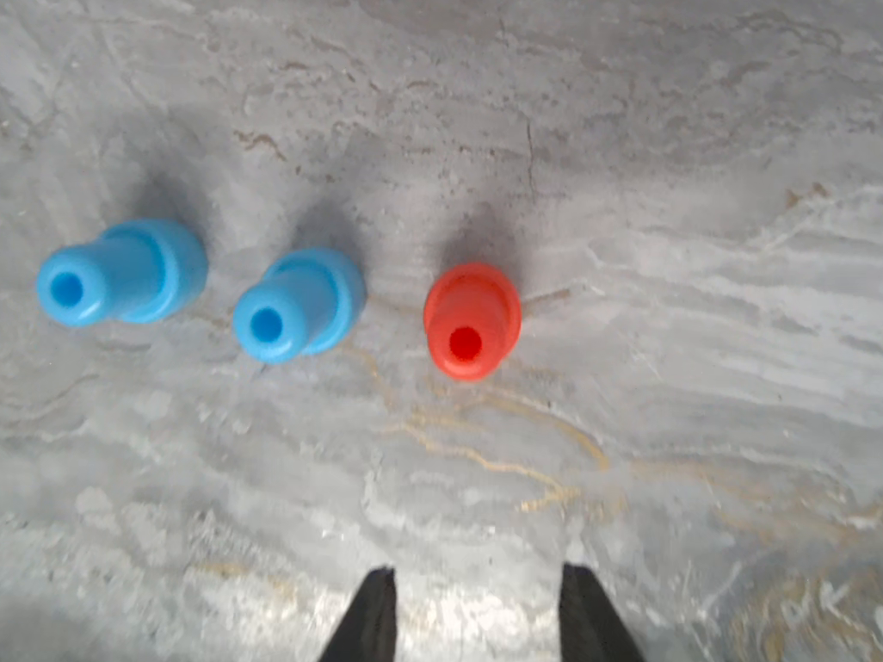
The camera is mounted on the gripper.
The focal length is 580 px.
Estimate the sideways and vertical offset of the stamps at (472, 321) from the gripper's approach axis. 0.3 cm to the left and 2.2 cm up
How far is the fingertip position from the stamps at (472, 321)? around 5.3 cm
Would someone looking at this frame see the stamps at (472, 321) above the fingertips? yes
